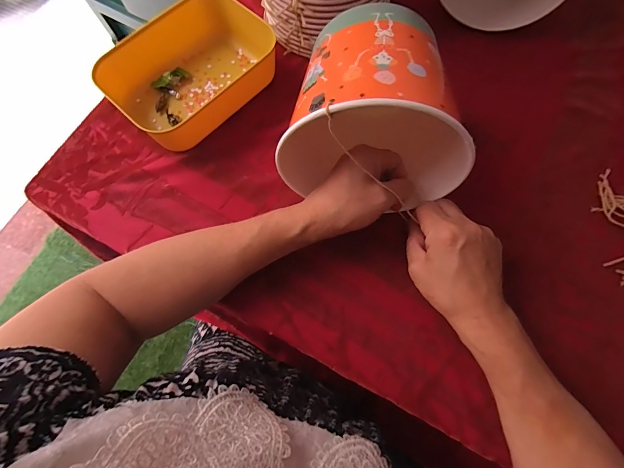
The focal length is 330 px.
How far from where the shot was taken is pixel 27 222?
51.66 inches

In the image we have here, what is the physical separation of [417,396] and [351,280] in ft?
0.40

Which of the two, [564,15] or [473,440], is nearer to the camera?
[473,440]

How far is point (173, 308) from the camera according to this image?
0.30 m

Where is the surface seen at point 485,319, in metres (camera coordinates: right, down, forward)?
(0.142, 0.069, 0.271)

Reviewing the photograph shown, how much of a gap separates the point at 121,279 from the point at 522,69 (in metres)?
0.54

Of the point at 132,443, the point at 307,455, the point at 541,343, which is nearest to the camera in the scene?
the point at 132,443

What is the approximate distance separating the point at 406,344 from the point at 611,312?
208 millimetres

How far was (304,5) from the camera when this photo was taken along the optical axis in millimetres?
361

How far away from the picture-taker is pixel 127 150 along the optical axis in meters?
0.40

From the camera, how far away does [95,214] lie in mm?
380

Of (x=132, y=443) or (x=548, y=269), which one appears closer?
(x=132, y=443)

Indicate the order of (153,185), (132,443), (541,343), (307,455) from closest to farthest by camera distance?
(132,443) → (307,455) → (541,343) → (153,185)

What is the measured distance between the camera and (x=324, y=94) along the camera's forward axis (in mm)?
249

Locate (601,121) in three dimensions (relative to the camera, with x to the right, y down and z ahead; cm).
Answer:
(35.6, -13.9, 39.6)

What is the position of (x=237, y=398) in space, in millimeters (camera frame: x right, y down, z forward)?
(-58, 128, 262)

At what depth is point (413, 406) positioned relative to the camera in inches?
12.17

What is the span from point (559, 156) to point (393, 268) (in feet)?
0.81

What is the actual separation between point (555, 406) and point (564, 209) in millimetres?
217

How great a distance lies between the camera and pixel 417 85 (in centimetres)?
23.8

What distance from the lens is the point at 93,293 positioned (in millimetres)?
282

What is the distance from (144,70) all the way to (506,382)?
0.51 metres

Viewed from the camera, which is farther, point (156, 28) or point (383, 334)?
point (156, 28)
